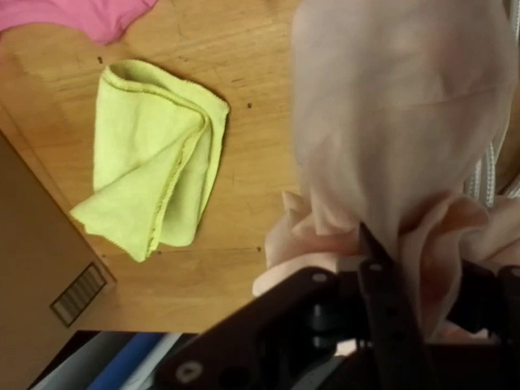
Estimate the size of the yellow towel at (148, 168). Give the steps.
True size ≈ 17.1 cm
Edge pixels: (130, 254), (169, 74)
Apparent size = sqrt((169 - 130)^2 + (254 - 74)^2) = 184 px
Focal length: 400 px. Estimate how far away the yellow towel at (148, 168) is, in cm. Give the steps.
Distance from the camera = focal length * true size / apparent size = 400 * 17.1 / 184 = 37.2 cm
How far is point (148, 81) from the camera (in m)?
0.359
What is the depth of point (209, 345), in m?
0.091
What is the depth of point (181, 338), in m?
1.066
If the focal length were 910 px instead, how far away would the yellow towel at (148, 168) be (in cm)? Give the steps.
Distance from the camera = focal length * true size / apparent size = 910 * 17.1 / 184 = 84.6 cm
